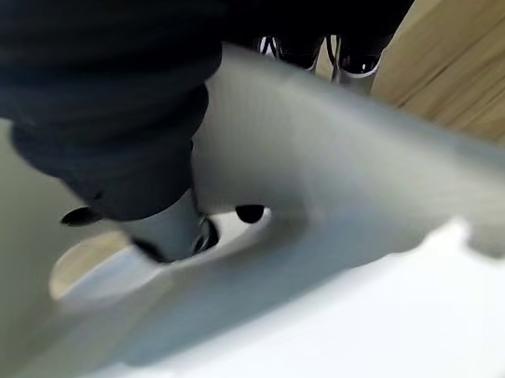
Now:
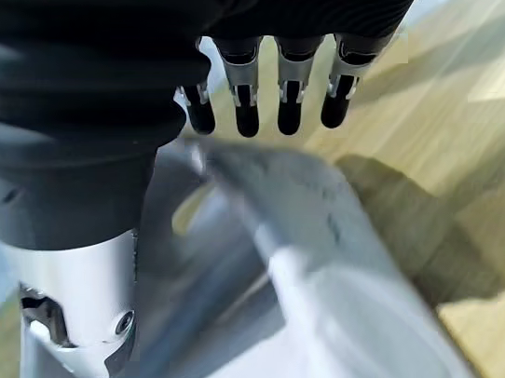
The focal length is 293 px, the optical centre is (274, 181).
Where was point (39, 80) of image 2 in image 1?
on the gripper
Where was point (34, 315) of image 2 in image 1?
moved
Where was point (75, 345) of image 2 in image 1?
moved
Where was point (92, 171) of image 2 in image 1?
on the gripper
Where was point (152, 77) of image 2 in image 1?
on the gripper
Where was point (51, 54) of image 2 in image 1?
on the gripper
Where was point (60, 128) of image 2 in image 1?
on the gripper
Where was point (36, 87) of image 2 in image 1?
on the gripper
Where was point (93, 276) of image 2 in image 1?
moved
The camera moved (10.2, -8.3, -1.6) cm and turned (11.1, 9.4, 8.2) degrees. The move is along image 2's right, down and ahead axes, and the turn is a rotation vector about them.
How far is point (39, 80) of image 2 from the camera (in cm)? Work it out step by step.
In image 1: it moves with the camera, so can't triangulate
Estimated depth ~ 4.5 cm
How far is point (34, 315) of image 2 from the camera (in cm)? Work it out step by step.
In image 1: it moved, so can't triangulate
Estimated depth ~ 7.5 cm
